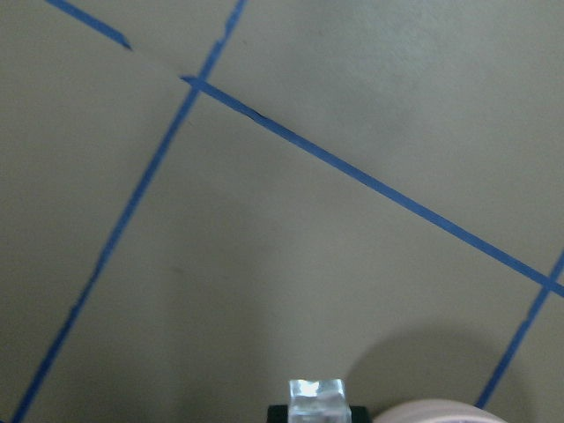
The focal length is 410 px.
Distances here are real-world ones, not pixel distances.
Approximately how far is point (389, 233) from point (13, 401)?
0.399 m

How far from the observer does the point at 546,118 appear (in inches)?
15.68

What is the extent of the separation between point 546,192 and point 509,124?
76 millimetres

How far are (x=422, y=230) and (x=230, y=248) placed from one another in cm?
18.8

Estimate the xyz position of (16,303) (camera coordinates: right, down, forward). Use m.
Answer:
(-0.256, 0.090, 0.390)

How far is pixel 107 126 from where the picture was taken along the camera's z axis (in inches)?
15.24

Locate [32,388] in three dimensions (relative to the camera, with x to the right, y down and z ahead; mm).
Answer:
(-243, 173, 393)

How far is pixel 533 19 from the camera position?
0.397 metres

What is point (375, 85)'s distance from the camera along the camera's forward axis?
394mm

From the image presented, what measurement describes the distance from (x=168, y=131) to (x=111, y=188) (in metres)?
0.077

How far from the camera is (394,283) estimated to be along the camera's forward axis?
39.7 centimetres

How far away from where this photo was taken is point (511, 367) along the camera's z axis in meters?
0.400

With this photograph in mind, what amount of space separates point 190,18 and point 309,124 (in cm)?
15.1

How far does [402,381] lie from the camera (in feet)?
1.302

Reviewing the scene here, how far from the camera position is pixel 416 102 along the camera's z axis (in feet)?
1.296

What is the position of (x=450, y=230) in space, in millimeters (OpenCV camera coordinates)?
(164, 20, 399)

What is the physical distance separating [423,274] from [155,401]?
288mm

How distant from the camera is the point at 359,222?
39.5 cm
